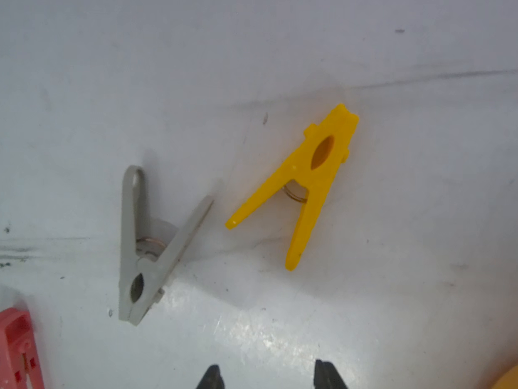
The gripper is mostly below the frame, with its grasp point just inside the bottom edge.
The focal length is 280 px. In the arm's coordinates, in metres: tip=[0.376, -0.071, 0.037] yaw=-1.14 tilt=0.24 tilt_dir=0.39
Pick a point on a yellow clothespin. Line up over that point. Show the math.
Yellow clothespin: pixel (309, 182)
Where the gripper would land: (259, 327)
Gap right in the image ≈ 0.017 m
Gap up in the image ≈ 0.059 m
Image right, in the arm's axes = (cos(yaw), sin(yaw)) = (cos(-1.14), sin(-1.14)) = (0.418, -0.909)
Image up, in the arm's axes = (-sin(yaw), cos(yaw)) = (0.909, 0.418)
Move = gap right × image right + gap up × image up = 0.017 × (0.418, -0.909) + 0.059 × (0.909, 0.418) = (0.061, 0.009) m
Target = tip + move = (0.376, -0.071) + (0.061, 0.009) = (0.437, -0.062) m
Distance to move = √(0.061² + 0.009²) = 0.062 m
Lined up before moving (within 0.02 m)? 0.062 ≥ 0.02, so no
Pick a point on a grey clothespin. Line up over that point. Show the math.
Grey clothespin: pixel (149, 247)
Where the gripper would land: (259, 327)
Gap right in the image ≈ -0.043 m
Gap up in the image ≈ 0.035 m
Image right, in the arm's axes = (cos(yaw), sin(yaw)) = (cos(-1.14), sin(-1.14)) = (0.418, -0.909)
Image up, in the arm's axes = (-sin(yaw), cos(yaw)) = (0.909, 0.418)
Move = gap right × image right + gap up × image up = -0.043 × (0.418, -0.909) + 0.035 × (0.909, 0.418) = (0.014, 0.054) m
Target = tip + move = (0.376, -0.071) + (0.014, 0.054) = (0.390, -0.017) m
Distance to move = √(0.014² + 0.054²) = 0.056 m
Lined up before moving (within 0.02 m)? 0.056 ≥ 0.02, so no
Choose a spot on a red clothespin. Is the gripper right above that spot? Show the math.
Red clothespin: pixel (5, 372)
Where the gripper would land: (259, 327)
Gap right in the image ≈ -0.103 m
Gap up in the image ≈ -0.012 m
Image right, in the arm's axes = (cos(yaw), sin(yaw)) = (cos(-1.14), sin(-1.14)) = (0.418, -0.909)
Image up, in the arm's axes = (-sin(yaw), cos(yaw)) = (0.909, 0.418)
Move = gap right × image right + gap up × image up = -0.103 × (0.418, -0.909) + (-0.012) × (0.909, 0.418) = (-0.054, 0.089) m
Target = tip + move = (0.376, -0.071) + (-0.054, 0.089) = (0.322, 0.018) m
Distance to move = √((-0.054)² + 0.089²) = 0.104 m
Lined up (within 0.02 m)? 0.104 ≥ 0.02, so no
